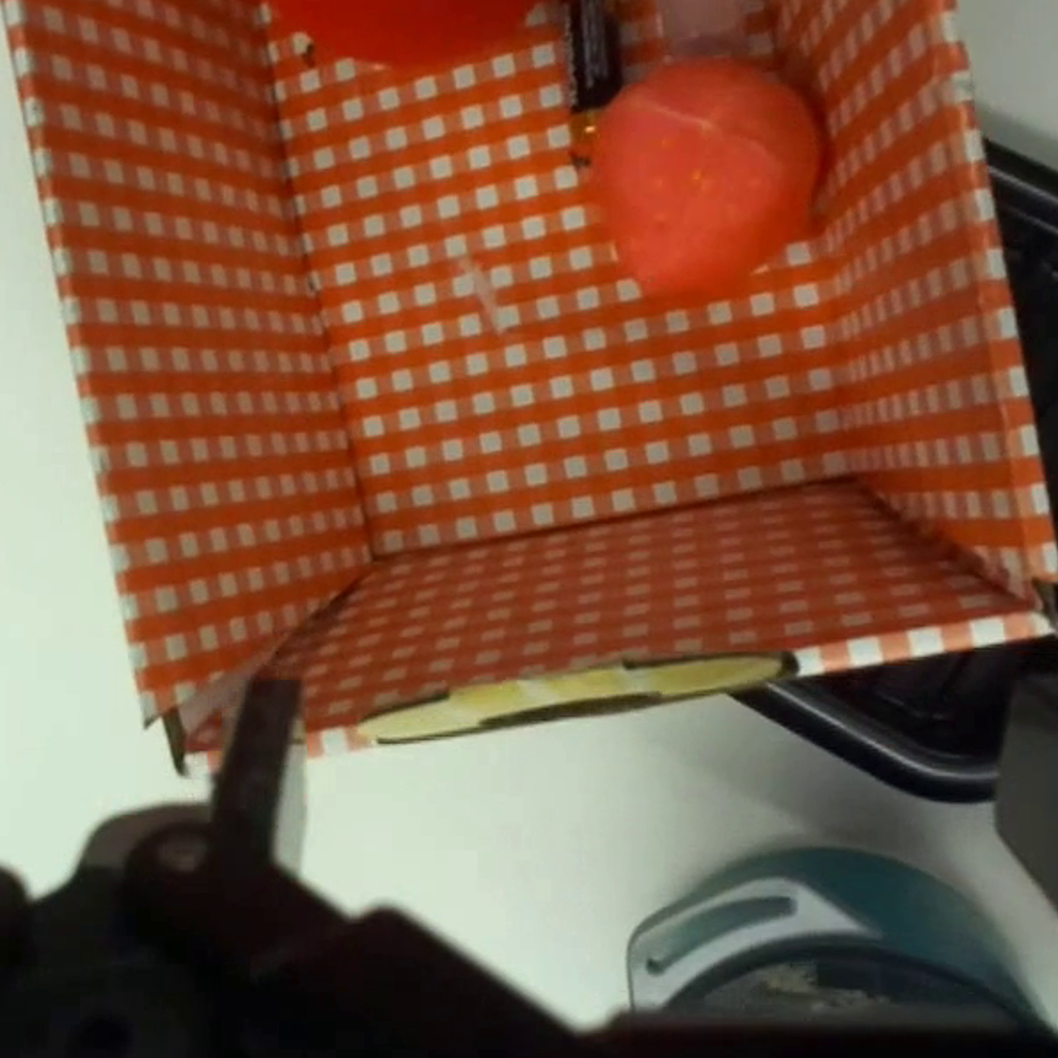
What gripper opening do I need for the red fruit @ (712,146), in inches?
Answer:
1.9 inches.
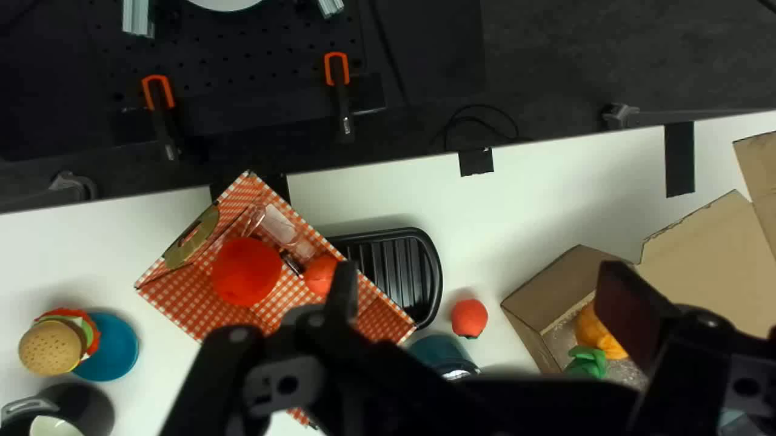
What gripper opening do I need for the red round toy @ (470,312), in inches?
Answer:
2.0 inches.
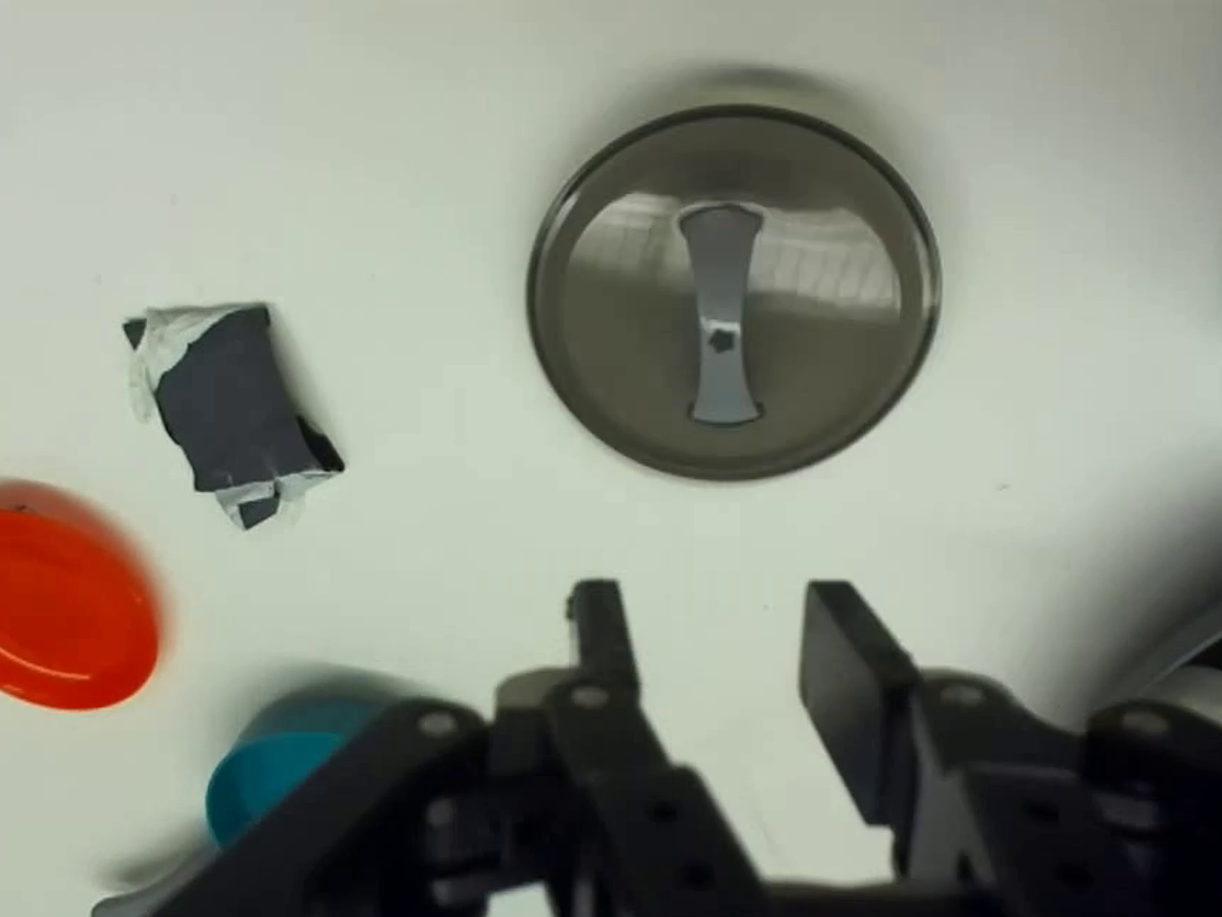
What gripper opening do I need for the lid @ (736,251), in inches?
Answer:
4.4 inches.
